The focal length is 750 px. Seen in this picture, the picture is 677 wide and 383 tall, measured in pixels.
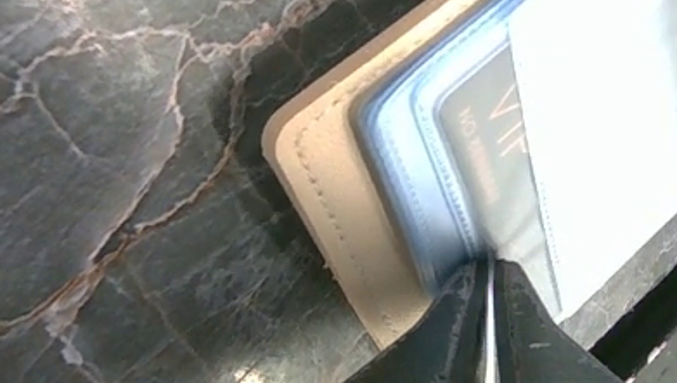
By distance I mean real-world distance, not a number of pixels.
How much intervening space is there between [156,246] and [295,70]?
0.100 feet

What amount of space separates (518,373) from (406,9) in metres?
0.06

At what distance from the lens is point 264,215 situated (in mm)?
116

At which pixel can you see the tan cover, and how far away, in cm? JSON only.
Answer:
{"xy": [321, 167], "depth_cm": 11.0}

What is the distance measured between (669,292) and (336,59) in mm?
188

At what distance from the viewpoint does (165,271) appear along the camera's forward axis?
11.0 cm

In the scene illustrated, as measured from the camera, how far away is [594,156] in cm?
13.9

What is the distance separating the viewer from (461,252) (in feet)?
0.43

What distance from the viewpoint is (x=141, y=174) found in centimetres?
10.2

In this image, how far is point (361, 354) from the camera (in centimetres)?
14.4

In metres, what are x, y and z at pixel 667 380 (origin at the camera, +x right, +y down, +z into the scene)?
(0.121, 0.070, 0.260)

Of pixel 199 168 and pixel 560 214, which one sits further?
pixel 560 214

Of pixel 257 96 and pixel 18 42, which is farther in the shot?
pixel 257 96

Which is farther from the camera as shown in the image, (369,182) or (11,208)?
(369,182)

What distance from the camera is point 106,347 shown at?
0.357 feet

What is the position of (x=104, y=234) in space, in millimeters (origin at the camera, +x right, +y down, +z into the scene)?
(-29, 5, 102)

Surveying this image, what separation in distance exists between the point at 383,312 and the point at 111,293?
0.05 m

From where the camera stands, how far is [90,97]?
0.309 feet
